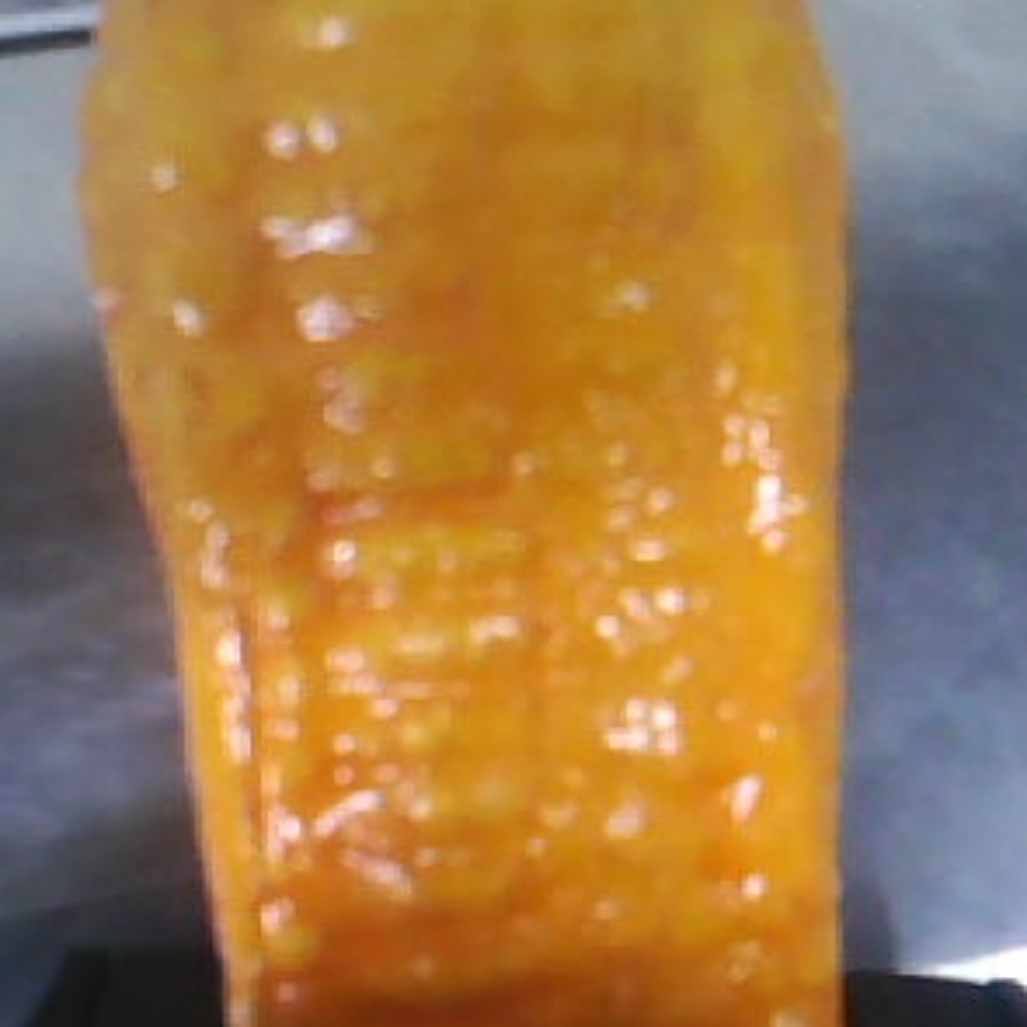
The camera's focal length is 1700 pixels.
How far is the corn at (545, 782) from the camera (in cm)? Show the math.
Real size ≈ 3.6 cm
Edges: (195, 787), (835, 778)
Size in the image = √((835 - 195)² + (787 - 778)²) = 640 px
Depth = focal length · real size / size in the image = 1700 · 3.6 / 640 = 9.6 cm
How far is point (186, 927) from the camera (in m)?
0.142
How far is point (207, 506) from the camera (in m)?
0.089
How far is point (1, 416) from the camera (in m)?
0.141
